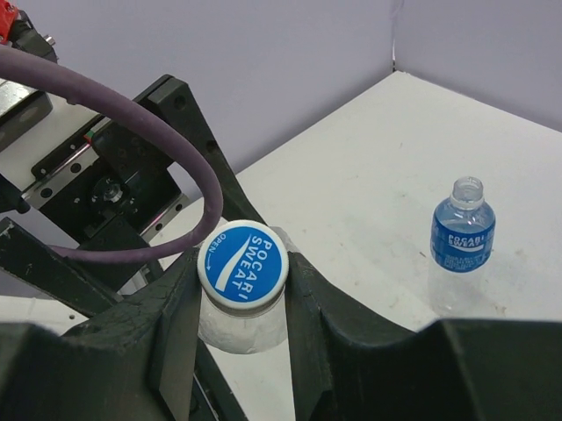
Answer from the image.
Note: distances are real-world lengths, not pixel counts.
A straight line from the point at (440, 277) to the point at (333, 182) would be 293 mm long.
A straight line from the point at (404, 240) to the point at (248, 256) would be 541 mm long.
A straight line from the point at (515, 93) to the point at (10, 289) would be 989 mm long.
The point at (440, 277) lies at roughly 499 mm from the camera.
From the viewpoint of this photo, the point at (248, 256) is 122 mm away.
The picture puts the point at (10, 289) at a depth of 646 mm.
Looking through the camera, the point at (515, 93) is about 730 mm away.
